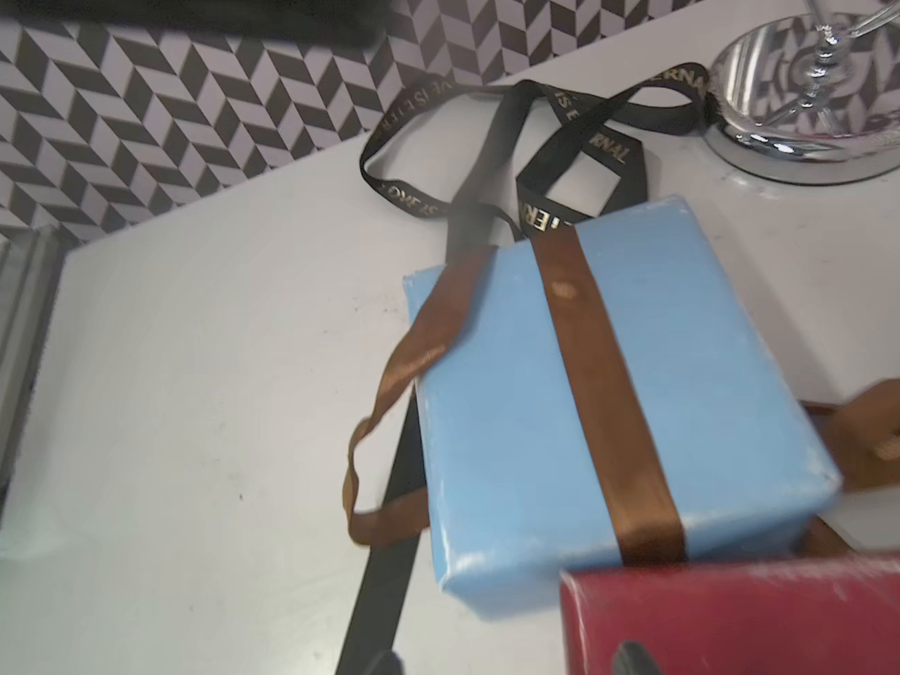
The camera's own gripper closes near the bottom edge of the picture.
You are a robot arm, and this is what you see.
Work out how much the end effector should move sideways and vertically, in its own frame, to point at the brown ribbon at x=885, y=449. right by 18.2 centimeters and down by 2.3 centimeters
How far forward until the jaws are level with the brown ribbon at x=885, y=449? about 12.0 centimeters
